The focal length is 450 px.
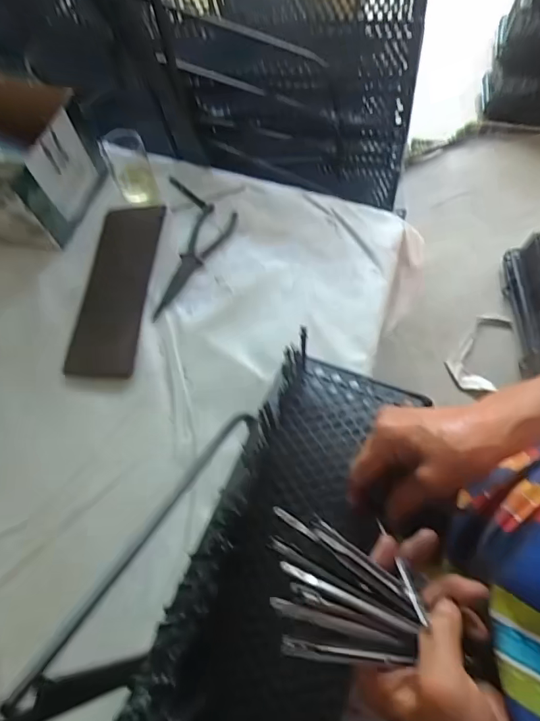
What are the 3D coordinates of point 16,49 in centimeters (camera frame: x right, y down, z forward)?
(-58.8, -71.9, 103.4)

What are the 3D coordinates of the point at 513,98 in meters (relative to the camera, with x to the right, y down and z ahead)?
(0.767, -0.823, 1.404)

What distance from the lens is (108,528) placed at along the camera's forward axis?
458 mm

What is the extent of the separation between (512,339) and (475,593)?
3.209 ft

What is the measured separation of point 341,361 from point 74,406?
0.31m

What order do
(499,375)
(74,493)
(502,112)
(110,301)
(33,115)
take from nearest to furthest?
(74,493) < (110,301) < (33,115) < (499,375) < (502,112)

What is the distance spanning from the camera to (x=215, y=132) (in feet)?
2.24

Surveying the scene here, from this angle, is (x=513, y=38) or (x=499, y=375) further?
(x=513, y=38)

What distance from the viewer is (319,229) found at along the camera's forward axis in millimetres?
610

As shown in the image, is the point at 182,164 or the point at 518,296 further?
the point at 518,296

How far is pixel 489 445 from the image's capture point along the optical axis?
0.30m

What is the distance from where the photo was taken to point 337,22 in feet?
1.93

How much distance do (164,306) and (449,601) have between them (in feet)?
1.44

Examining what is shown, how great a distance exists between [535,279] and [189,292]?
0.88 m

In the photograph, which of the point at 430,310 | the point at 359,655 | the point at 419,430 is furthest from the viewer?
the point at 430,310

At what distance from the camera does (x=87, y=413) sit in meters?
0.51

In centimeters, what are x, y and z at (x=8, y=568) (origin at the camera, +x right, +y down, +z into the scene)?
(-25.9, 20.6, 44.3)

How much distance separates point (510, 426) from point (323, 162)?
56.1 cm

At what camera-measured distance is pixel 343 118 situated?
628mm

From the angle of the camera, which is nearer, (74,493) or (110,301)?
(74,493)

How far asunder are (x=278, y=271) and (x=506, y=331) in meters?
0.80

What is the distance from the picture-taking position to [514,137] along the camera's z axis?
1.44 metres

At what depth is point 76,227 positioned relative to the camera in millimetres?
619
